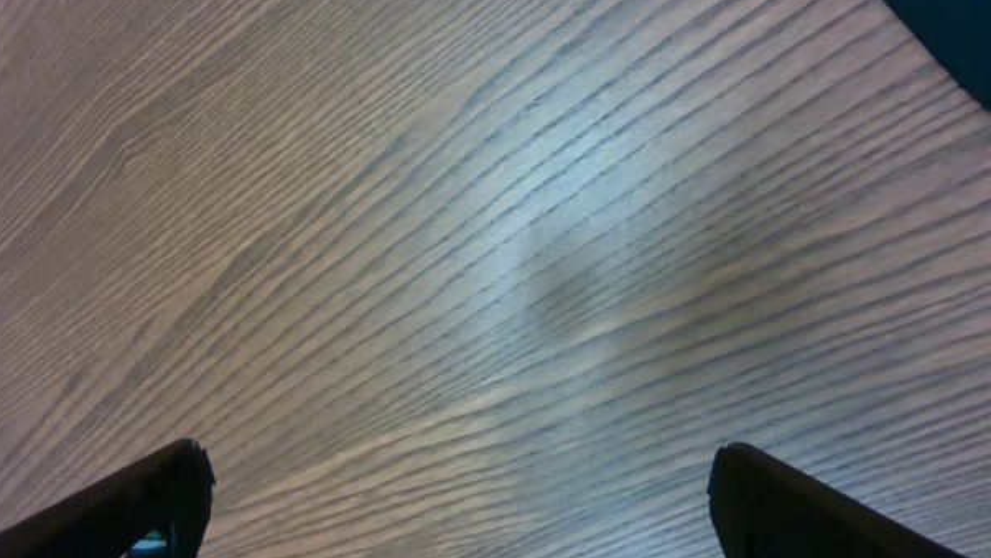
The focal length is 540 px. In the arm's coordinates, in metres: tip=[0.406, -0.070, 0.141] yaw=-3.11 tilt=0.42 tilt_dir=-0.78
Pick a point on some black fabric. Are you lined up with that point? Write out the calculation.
Black fabric: pixel (942, 7)
Spot straight below the gripper: (559, 311)
Error right in the picture ≈ 0.126 m
Error up in the picture ≈ 0.114 m
Picture right, in the arm's axes = (cos(yaw), sin(yaw)) = (cos(-3.11), sin(-3.11)) = (-1.000, -0.032)
Picture up, in the arm's axes = (-sin(yaw), cos(yaw)) = (0.032, -1.000)
Move = error right · picture right + error up · picture up = 0.126 · (-1.000, -0.032) + 0.114 · (0.032, -1.000) = (-0.122, -0.118) m
Target = tip + move = (0.406, -0.070) + (-0.122, -0.118) = (0.284, -0.188) m
Length of the move = √((-0.122)² + (-0.118)²) = 0.170 m
Lined up (within 0.02 m)? 0.170 ≥ 0.02, so no
